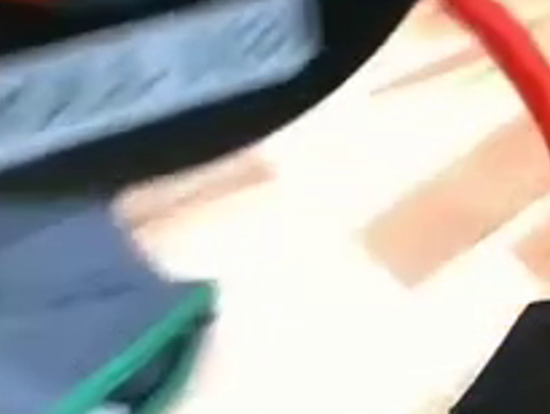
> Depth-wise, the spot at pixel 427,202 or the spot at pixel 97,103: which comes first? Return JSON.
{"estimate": "spot at pixel 97,103"}
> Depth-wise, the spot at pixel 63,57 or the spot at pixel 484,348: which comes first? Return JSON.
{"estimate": "spot at pixel 63,57"}
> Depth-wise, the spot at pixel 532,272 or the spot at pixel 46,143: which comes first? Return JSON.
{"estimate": "spot at pixel 46,143"}
